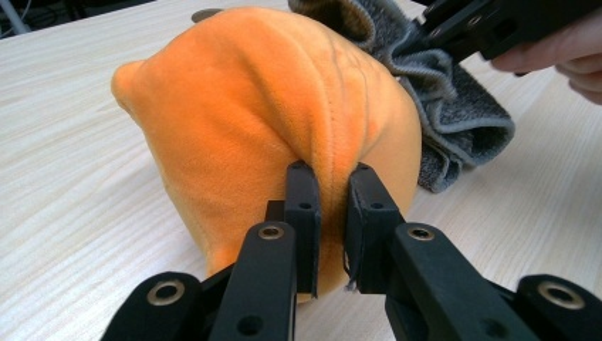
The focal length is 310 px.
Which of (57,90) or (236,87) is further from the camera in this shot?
(57,90)

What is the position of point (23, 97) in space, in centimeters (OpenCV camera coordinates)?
(-22.7, -6.0, 25.0)

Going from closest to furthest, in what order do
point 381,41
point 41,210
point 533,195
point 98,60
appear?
point 381,41
point 41,210
point 533,195
point 98,60

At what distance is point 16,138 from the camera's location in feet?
0.720

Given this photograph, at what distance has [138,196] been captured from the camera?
0.192m

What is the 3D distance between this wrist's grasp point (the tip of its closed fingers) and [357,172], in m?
0.019

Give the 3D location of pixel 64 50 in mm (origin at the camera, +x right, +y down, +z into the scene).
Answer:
(-233, -118, 300)

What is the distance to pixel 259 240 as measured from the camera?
69 mm

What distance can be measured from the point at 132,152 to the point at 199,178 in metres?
0.133

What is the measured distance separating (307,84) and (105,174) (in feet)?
0.568

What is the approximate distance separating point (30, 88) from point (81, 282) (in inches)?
7.82

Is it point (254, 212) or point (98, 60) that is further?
point (98, 60)

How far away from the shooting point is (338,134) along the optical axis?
3.75 inches

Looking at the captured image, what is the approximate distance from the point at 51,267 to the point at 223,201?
12.0cm

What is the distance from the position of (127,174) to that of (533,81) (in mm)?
379

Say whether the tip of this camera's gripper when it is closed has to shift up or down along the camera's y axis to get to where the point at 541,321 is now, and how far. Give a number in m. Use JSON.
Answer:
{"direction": "down", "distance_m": 0.018}

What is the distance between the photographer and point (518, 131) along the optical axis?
0.843ft

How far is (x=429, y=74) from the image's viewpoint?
0.522ft

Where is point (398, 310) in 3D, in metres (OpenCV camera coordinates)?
(0.023, 0.033, 0.072)

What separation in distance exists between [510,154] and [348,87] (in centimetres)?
20.3

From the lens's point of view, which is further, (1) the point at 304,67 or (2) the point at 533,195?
(2) the point at 533,195

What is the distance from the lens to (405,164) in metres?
0.140

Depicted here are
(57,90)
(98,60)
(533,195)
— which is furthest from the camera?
(98,60)

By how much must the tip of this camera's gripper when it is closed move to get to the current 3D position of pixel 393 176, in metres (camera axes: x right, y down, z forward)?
(0.031, -0.005, 0.022)

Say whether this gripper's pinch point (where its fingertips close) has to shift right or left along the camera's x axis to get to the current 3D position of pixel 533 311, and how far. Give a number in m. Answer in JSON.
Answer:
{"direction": "right", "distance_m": 0.031}

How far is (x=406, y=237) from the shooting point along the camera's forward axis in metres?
0.070

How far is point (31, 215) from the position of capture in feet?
0.589
